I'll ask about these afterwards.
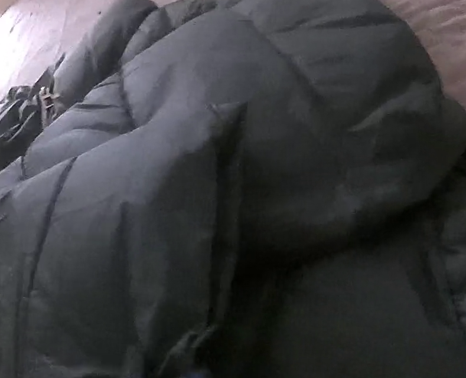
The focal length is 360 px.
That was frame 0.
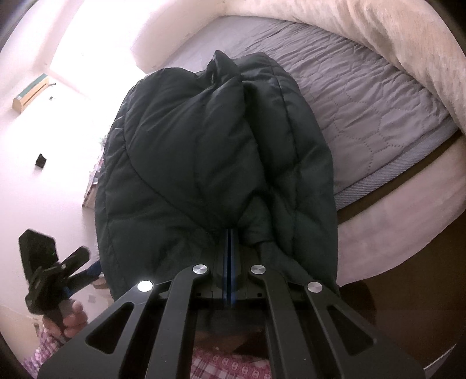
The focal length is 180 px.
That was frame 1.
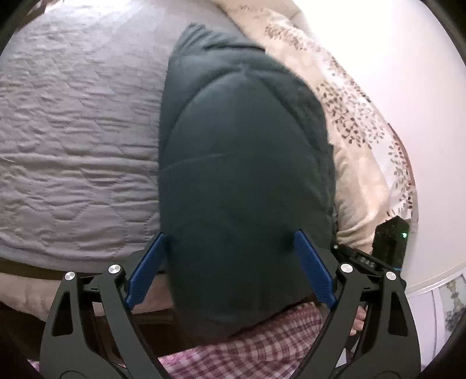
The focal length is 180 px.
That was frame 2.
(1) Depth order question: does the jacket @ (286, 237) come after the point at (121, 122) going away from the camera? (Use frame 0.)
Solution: no
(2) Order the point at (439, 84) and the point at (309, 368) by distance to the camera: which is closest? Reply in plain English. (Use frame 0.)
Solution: The point at (309, 368), it seems.
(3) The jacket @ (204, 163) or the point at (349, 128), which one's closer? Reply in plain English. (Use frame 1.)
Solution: That's the jacket @ (204, 163).
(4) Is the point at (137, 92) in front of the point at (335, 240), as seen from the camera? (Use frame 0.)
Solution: no
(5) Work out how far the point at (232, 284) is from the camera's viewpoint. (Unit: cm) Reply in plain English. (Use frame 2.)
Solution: Around 10.4cm.
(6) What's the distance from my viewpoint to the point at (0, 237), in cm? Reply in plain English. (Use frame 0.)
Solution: Estimated at 17.6cm.
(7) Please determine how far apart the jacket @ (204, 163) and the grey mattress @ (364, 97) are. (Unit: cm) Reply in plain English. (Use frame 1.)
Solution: ~19.1cm
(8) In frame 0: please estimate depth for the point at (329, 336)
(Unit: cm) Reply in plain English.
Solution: Maybe 11.2cm.
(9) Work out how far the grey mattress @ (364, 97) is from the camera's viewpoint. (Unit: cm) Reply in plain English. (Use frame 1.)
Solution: Looks like 14.0cm.
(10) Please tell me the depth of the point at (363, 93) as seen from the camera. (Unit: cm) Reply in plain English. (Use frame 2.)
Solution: Roughly 69.3cm.
